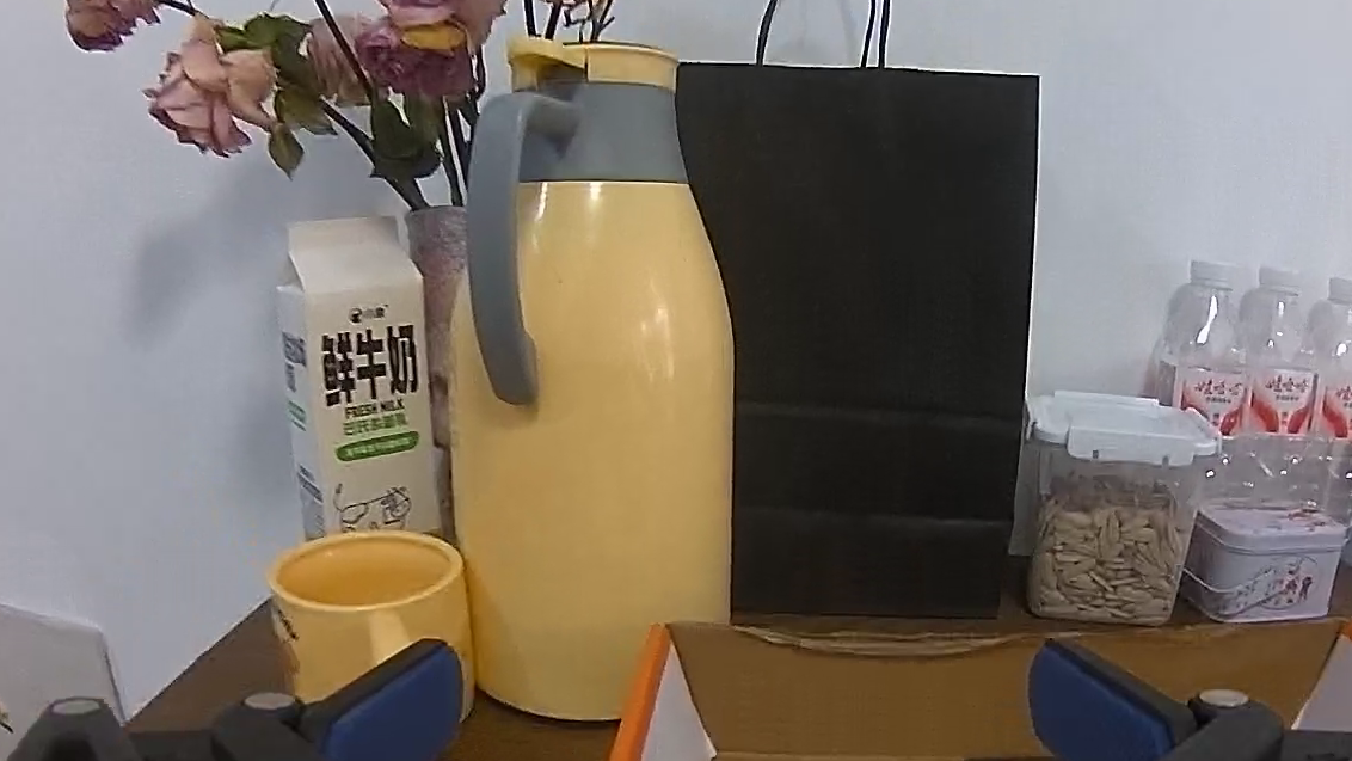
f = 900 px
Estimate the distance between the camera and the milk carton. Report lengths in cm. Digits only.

45.2

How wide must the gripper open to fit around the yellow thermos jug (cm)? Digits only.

13.0

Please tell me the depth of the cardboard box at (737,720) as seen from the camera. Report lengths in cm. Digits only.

37.1

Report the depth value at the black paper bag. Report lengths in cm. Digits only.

49.7

